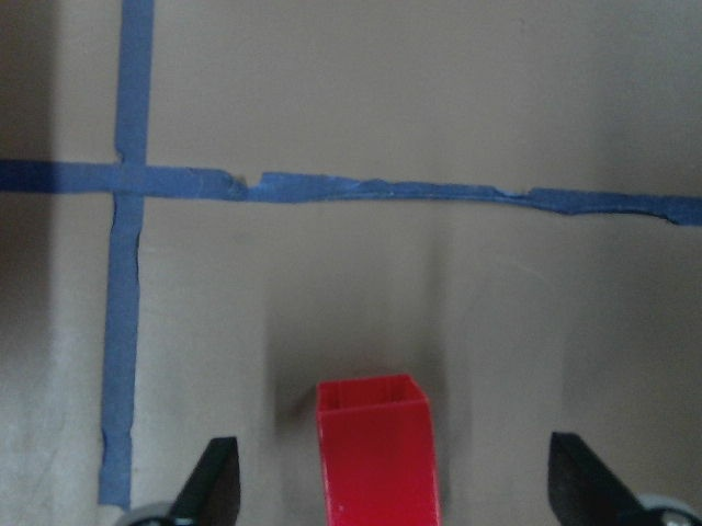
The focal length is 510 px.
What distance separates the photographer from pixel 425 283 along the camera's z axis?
170 millimetres

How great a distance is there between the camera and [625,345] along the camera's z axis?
17.5 cm

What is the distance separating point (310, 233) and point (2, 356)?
0.347 ft

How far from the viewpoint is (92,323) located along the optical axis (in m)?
0.163

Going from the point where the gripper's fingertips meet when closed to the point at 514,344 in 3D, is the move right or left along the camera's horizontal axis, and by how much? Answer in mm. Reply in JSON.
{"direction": "right", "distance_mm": 43}

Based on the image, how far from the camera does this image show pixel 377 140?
0.168 metres

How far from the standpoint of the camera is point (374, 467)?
137 mm

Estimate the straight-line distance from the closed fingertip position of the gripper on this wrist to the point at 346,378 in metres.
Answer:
0.027

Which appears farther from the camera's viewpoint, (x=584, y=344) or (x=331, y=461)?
(x=584, y=344)

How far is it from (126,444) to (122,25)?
0.443 feet

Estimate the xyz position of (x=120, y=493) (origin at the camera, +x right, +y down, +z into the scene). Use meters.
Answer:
(-0.077, 0.076, 0.164)

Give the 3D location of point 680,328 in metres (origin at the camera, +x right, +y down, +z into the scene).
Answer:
(0.113, 0.024, 0.176)

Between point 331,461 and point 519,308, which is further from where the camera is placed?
point 519,308

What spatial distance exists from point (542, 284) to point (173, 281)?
0.123 m

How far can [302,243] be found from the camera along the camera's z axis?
0.167 metres

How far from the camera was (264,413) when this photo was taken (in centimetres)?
16.7

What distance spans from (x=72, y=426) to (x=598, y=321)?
0.583ft

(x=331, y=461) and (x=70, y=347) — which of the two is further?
(x=70, y=347)

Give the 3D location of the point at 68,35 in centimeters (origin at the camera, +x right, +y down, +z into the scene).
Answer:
(-9.2, -7.2, 16.1)

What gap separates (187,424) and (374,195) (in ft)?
0.318

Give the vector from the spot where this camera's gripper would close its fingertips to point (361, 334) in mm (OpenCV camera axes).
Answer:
(-10, -35, 9)

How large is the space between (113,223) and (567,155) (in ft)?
0.500

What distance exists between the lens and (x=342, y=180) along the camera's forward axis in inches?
6.60

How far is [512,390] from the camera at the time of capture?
172mm

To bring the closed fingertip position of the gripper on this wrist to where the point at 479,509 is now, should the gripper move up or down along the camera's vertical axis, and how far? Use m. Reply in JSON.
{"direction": "down", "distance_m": 0.025}
